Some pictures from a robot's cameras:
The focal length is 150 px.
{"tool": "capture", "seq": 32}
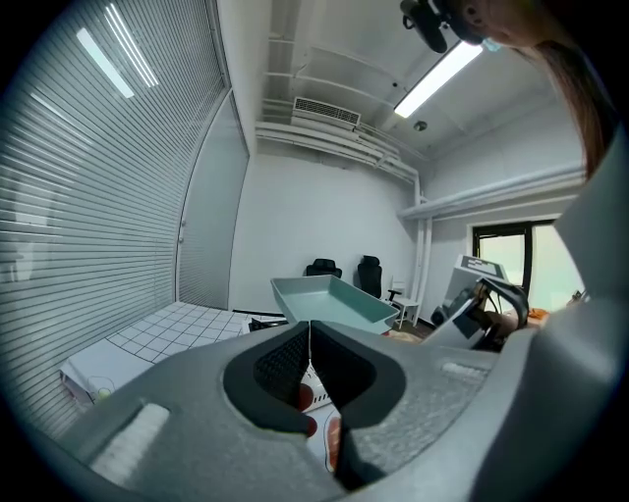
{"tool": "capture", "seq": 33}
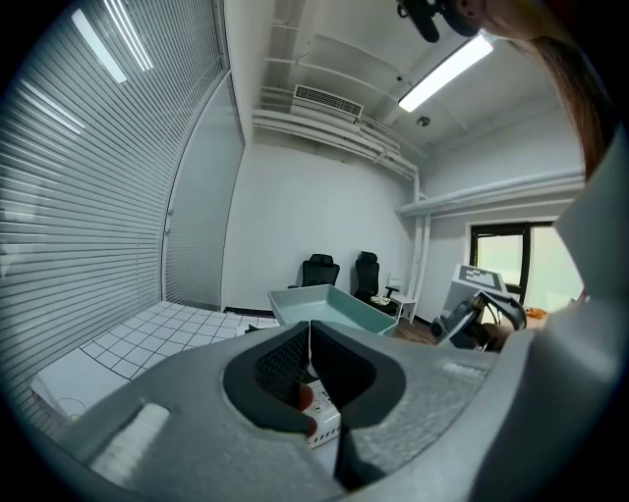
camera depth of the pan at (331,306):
0.33 m
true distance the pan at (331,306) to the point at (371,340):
0.28 m
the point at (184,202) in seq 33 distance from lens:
0.73 m
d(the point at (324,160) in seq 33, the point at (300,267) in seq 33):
1.75 m
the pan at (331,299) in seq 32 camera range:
0.33 m
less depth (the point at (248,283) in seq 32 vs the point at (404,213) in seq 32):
the point at (248,283) in seq 32
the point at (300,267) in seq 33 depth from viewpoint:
2.12 m
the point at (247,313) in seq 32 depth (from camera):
2.00 m
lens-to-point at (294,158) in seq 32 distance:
2.22 m
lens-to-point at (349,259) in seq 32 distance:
2.35 m
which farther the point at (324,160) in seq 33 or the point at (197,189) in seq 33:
the point at (324,160) in seq 33
